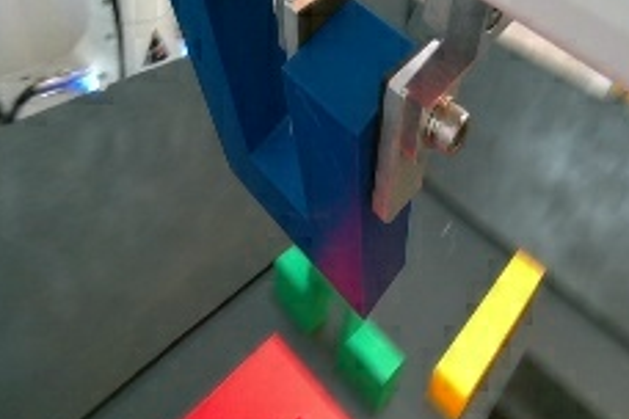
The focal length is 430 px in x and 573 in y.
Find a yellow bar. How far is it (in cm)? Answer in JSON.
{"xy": [462, 368], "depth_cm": 44.2}
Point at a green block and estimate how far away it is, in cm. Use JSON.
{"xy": [302, 293], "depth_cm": 46.1}
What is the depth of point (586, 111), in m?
0.591
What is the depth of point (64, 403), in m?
0.388
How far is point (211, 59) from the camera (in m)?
0.173
